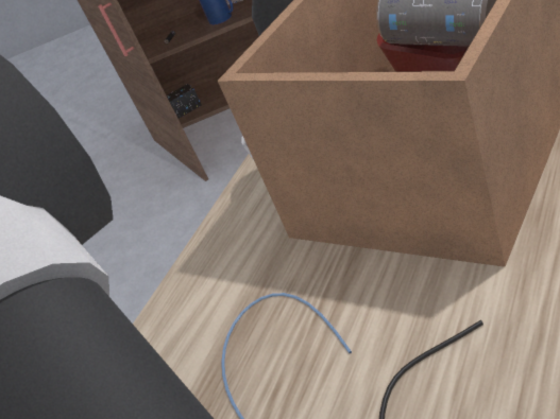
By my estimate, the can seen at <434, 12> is 739 mm from the camera.
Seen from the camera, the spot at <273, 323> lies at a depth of 764 mm.
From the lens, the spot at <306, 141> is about 727 mm away.
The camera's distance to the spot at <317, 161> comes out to 740 mm.
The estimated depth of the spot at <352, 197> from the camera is 752 mm.
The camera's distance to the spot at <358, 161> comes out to 710 mm.
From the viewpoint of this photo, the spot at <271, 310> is 779 mm away.
